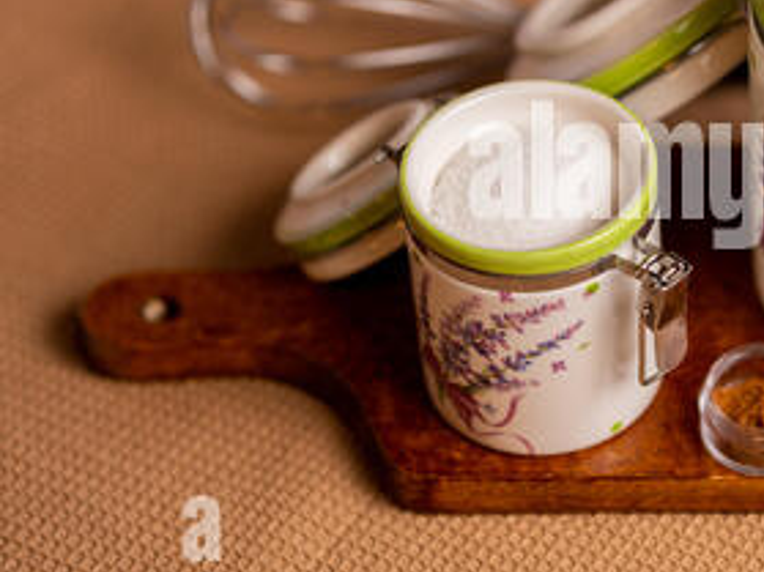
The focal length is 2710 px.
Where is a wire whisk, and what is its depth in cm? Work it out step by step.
Position in the image: (343, 23)
Endpoints: (190, 12), (510, 34)
Size in pixels = sqrt((510 - 190)^2 + (34 - 12)^2) = 321 px
Real size: about 11.4 cm
Distance from the camera = focal length * real size / size in pixels = 2710 * 11.4 / 321 = 96.2 cm
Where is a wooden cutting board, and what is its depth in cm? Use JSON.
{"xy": [655, 447], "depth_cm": 80.1}
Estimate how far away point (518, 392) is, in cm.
78.1
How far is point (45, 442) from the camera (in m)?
0.84
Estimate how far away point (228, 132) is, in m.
0.94
